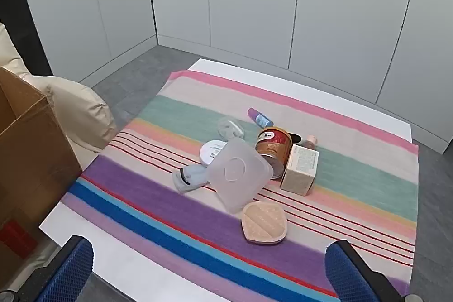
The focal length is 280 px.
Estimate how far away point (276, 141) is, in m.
0.413
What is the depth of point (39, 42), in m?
1.045
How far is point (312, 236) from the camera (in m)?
0.364
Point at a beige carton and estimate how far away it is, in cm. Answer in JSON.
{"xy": [300, 169], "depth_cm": 37.8}
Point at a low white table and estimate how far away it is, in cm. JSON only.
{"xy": [160, 295], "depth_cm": 32.2}
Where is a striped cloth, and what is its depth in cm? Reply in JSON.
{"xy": [160, 209], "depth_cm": 40.6}
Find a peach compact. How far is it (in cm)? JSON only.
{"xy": [263, 222], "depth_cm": 36.6}
